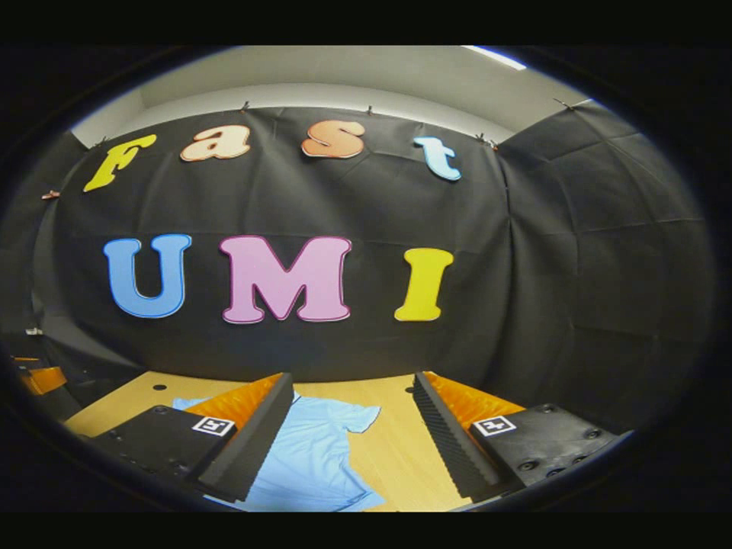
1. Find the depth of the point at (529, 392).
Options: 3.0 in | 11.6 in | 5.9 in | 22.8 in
22.8 in
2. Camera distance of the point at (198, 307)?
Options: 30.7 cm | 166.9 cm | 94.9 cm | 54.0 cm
54.0 cm
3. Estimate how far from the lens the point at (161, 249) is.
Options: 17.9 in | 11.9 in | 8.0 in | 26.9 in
17.9 in
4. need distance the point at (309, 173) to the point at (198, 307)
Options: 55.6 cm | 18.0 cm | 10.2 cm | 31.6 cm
55.6 cm
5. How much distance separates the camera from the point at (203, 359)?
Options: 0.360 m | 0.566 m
0.566 m
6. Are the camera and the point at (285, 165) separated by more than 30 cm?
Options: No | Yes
Yes
